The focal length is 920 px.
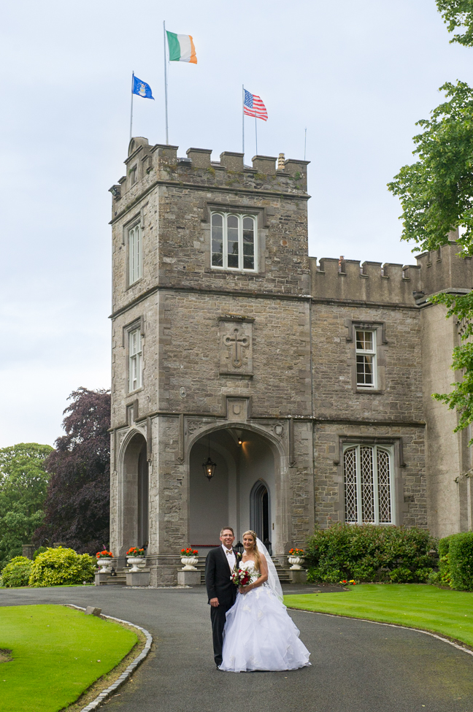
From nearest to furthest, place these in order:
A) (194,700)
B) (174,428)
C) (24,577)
1. (194,700)
2. (174,428)
3. (24,577)

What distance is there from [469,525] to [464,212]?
10888mm

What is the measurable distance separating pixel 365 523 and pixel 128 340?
8.96 meters

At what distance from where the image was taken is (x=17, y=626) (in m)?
14.1

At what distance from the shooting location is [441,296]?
735 inches

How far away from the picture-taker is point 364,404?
2780cm

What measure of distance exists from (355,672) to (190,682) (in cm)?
178

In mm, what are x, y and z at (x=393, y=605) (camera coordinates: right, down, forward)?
(2989, 4752, 17656)

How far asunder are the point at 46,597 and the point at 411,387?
516 inches

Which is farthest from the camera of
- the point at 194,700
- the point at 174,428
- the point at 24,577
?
the point at 24,577

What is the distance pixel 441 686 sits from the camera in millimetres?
9171

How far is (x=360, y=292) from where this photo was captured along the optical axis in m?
28.4

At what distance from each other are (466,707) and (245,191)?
2099 cm

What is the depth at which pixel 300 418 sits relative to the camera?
26906mm

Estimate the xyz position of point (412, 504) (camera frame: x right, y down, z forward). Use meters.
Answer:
(5.25, 4.41, 27.53)

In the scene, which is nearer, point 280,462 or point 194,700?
point 194,700

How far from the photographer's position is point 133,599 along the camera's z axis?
19856 millimetres

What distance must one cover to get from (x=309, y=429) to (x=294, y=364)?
1949mm

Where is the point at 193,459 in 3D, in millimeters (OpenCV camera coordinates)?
(-1360, 3301, 29451)

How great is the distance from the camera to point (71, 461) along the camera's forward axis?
39.2m

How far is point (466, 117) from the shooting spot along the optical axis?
1838 centimetres

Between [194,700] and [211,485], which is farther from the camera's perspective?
[211,485]

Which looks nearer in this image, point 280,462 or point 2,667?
point 2,667
